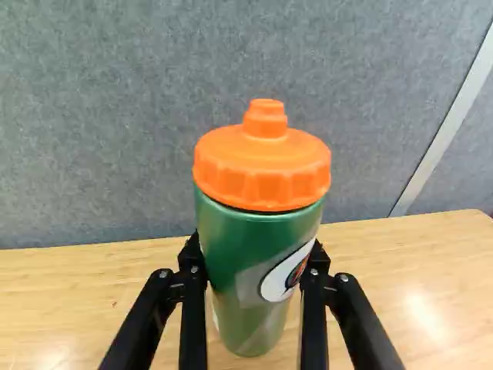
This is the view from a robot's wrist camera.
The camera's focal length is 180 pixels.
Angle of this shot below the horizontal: 33°
